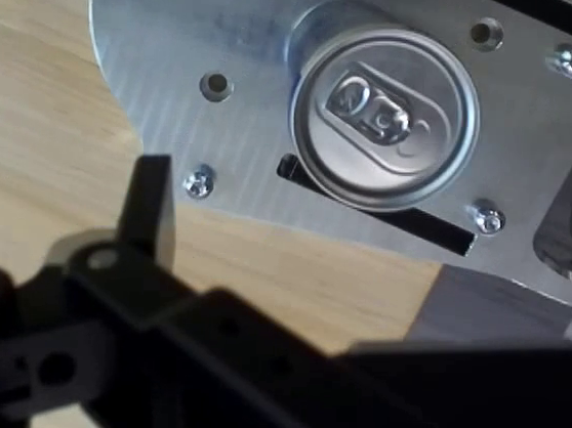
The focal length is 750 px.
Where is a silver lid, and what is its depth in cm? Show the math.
Position in the image: (382, 105)
Opposite edges: (291, 118), (478, 118)
Size in the image = 478 - 291 = 187 px
Real size: about 8.4 cm
Distance = focal length * real size / size in the image = 750 * 8.4 / 187 = 33.7 cm
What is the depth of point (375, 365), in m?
0.096
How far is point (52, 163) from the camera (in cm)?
37.9
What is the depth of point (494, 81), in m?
0.340
